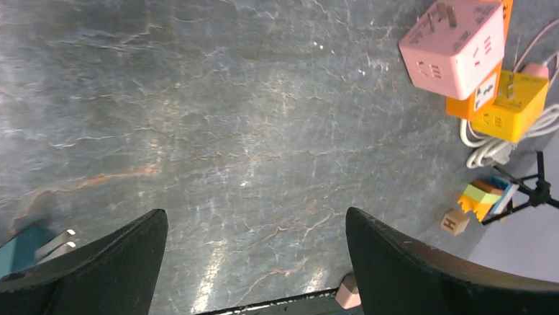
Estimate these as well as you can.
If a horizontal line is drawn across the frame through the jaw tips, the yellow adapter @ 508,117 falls above it.
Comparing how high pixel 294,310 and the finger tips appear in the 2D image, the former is lower.
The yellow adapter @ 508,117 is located 0.386 m from the end effector's fingertips.
